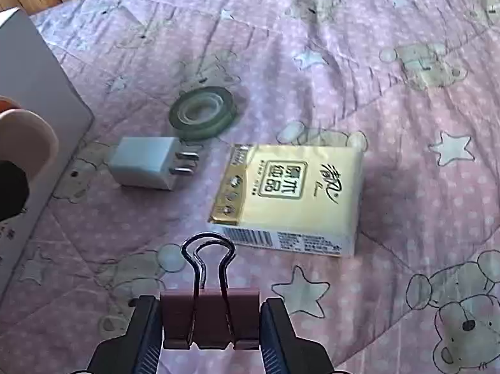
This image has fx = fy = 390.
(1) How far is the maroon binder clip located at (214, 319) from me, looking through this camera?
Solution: 12.2 centimeters
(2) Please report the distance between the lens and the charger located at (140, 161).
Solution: 24.7 centimeters
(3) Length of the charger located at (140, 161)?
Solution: 6.0 centimeters
